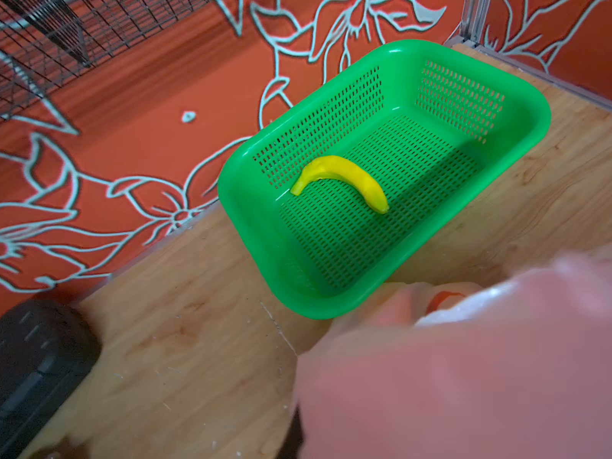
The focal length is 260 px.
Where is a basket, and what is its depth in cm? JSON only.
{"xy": [435, 120], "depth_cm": 42.6}
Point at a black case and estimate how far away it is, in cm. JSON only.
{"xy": [32, 357], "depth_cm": 31.0}
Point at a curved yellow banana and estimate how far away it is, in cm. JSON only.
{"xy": [330, 166], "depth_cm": 39.5}
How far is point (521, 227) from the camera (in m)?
0.330
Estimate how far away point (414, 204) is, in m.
0.371
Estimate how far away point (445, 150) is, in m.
0.405
